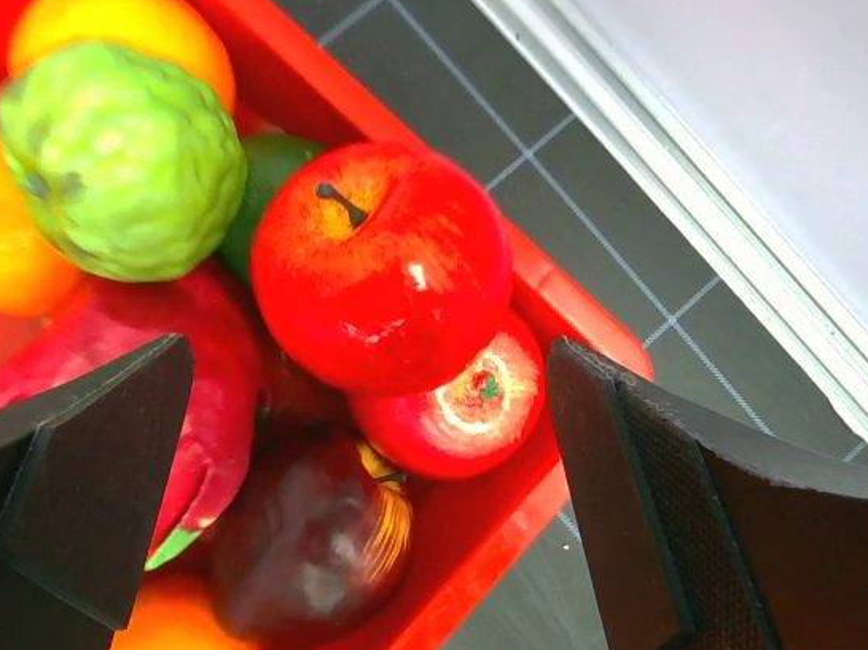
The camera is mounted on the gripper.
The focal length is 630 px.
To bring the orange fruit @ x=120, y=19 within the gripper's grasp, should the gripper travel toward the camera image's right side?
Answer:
no
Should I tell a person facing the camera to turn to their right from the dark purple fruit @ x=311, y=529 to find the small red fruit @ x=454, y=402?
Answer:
no
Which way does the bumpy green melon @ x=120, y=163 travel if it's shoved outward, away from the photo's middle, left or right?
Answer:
left
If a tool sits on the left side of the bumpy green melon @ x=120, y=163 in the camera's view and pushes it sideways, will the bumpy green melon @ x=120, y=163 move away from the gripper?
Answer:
no
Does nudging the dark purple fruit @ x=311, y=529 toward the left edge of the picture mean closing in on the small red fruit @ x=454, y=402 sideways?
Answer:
no
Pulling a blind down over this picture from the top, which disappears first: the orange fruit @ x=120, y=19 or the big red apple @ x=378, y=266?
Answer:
the orange fruit
